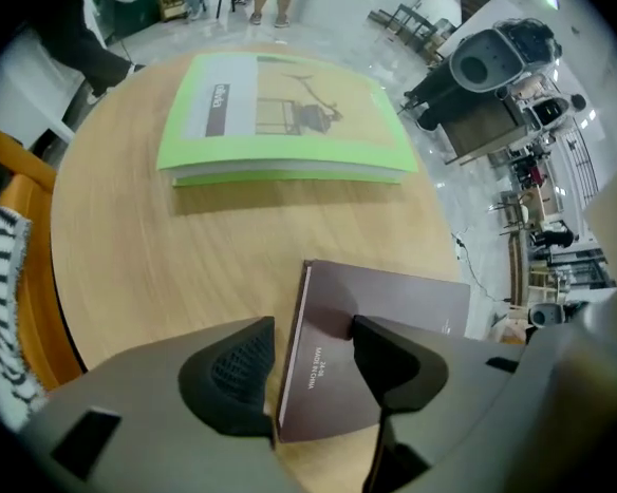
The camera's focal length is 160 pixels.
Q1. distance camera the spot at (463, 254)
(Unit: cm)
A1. 96.2 centimeters

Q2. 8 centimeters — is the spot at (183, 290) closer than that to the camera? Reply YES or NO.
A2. NO

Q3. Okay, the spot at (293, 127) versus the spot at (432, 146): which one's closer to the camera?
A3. the spot at (293, 127)

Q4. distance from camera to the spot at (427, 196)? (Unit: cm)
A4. 18.8 centimeters

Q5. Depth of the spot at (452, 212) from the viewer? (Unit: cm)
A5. 98.3 centimeters

